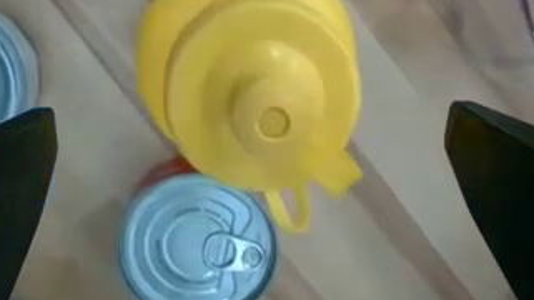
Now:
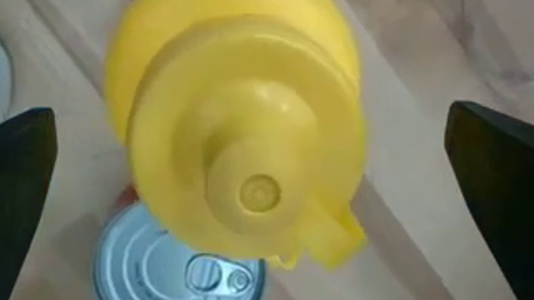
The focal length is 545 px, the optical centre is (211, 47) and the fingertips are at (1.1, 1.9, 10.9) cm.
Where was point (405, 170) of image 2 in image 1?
[403, 151]
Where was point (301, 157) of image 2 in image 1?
[306, 98]
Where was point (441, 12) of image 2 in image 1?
[433, 6]
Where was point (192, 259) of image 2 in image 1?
[209, 236]
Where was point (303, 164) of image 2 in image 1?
[308, 103]
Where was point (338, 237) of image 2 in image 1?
[339, 165]
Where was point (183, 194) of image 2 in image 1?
[212, 133]
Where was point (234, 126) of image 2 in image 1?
[252, 74]
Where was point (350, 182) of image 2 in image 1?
[346, 124]
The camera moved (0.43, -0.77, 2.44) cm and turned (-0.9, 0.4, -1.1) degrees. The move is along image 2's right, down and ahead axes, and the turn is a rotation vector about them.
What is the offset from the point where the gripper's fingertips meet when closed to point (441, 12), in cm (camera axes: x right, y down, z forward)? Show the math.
Same point in image 1: (433, 6)
Lens distortion: small
Corrected for the turn = (433, 6) rotated by (0.9, -0.4, 1.1) degrees = (430, 2)
Parallax in x = 430 − 441 = -11 px
Pixels from centre = 430 − 211 = 219 px
Depth = (focal length × move right − pixels from centre × move ahead) ÷ parallax = (545 × 0.43 − 219 × 2.44) ÷ (-11) = (234.35 − 534.36) ÷ (-11) = -300.01 ÷ (-11) = 27.3 cm
Right of the camera = (x − centre x) × depth ÷ focal length = (441 − 211) × 27.3 ÷ 545 = 11.5 cm
Down from the camera = (y − centre y) × depth ÷ focal length = (12 − 47) × 27.3 ÷ 545 = -1.8 cm
From the fingertips = (right, down, depth) − fingertips = (11.5, -1.8, 27.3) − (1.1, 1.9, 10.9) = (10.4, -3.7, 16.4) cm
Would closing now pinch that exact spot? no
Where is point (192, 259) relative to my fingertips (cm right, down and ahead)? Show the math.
Same point in image 1: (209, 236)
Lens distortion: small
Corrected for the turn = (209, 236) rotated by (0.9, -0.4, 1.1) degrees = (202, 226)
Parallax in y = 226 − 259 = -33 px
Pixels from centre = 226 − 47 = 179 px
Depth = (focal length × move down − pixels from centre × move ahead) ÷ parallax = (545 × (-0.77) − 179 × 2.44) ÷ (-33) = (-419.65 − 436.76) ÷ (-33) = -856.41 ÷ (-33) = 26.0 cm
Right of the camera = (x − centre x) × depth ÷ focal length = (192 − 211) × 26.0 ÷ 545 = -0.9 cm
Down from the camera = (y − centre y) × depth ÷ focal length = (259 − 47) × 26.0 ÷ 545 = 10.1 cm
From the fingertips = (right, down, depth) − fingertips = (-0.9, 10.1, 26.0) − (1.1, 1.9, 10.9) = (-2.0, 8.2, 15.1) cm
Would closing now pinch that exact spot? no
